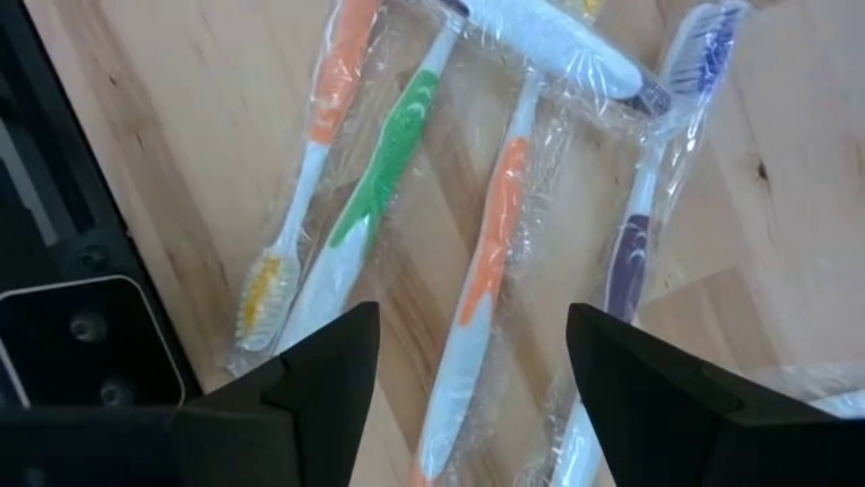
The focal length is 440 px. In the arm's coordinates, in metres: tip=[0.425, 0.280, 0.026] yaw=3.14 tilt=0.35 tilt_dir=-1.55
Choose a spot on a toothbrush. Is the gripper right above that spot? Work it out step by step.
Toothbrush: pixel (473, 318)
Spot straight below the gripper: (466, 302)
Gap right in the picture ≈ 0.003 m
Gap up in the picture ≈ -0.005 m
Picture right, in the arm's axes = (cos(yaw), sin(yaw)) = (cos(3.14), sin(3.14)) = (-1.000, 0.002)
Picture up, in the arm's axes = (-sin(yaw), cos(yaw)) = (-0.002, -1.000)
Move = gap right · picture right + gap up · picture up = 0.003 · (-1.000, 0.002) + (-0.005) · (-0.002, -1.000) = (-0.003, 0.005) m
New position = tip + move = (0.425, 0.280) + (-0.003, 0.005) = (0.422, 0.285) m
Distance to move = √((-0.003)² + 0.005²) = 0.006 m
Lined up (within 0.02 m)? 0.006 < 0.02, so yes
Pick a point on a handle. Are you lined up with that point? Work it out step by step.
Handle: pixel (338, 79)
Spot straight below the gripper: (466, 302)
Gap right in the picture ≈ -0.040 m
Gap up in the picture ≈ 0.069 m
Picture right, in the arm's axes = (cos(yaw), sin(yaw)) = (cos(3.14), sin(3.14)) = (-1.000, 0.002)
Picture up, in the arm's axes = (-sin(yaw), cos(yaw)) = (-0.002, -1.000)
Move = gap right · picture right + gap up · picture up = -0.040 · (-1.000, 0.002) + 0.069 · (-0.002, -1.000) = (0.040, -0.069) m
New position = tip + move = (0.425, 0.280) + (0.040, -0.069) = (0.465, 0.211) m
Distance to move = √(0.040² + (-0.069)²) = 0.080 m
Lined up (within 0.02 m)? 0.080 ≥ 0.02, so no
